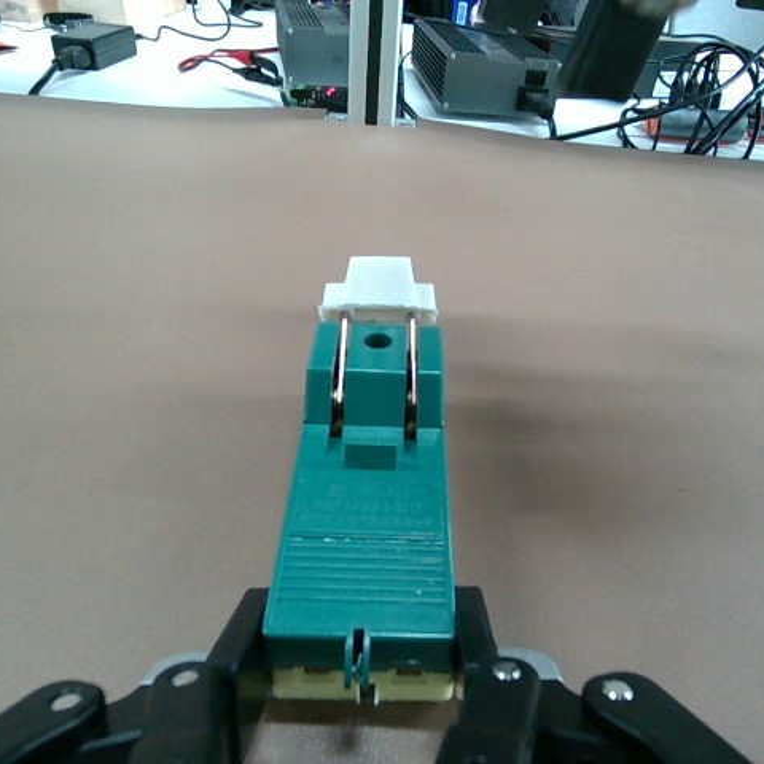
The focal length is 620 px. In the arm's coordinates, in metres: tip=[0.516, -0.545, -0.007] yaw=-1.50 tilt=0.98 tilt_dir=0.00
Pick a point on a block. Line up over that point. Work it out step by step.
Block: pixel (368, 510)
Where the gripper would land: (364, 622)
Offset right in the picture ~ -0.001 m
Offset up in the picture ~ 0.014 m
Picture right, in the arm's axes = (cos(yaw), sin(yaw)) = (cos(-1.50), sin(-1.50)) = (0.071, -0.997)
Picture up, in the arm's axes = (-sin(yaw), cos(yaw)) = (0.997, 0.071)
Move = offset right * picture right + offset up * picture up = -0.001 * (0.071, -0.997) + 0.014 * (0.997, 0.071) = (0.014, 0.002) m
Goal = tip + move = (0.516, -0.545) + (0.014, 0.002) = (0.530, -0.543) m
Distance to move = sqrt(0.014**2 + 0.002**2) = 0.014 m
Lined up before the move (within 0.02 m)? 0.014 < 0.02, so yes
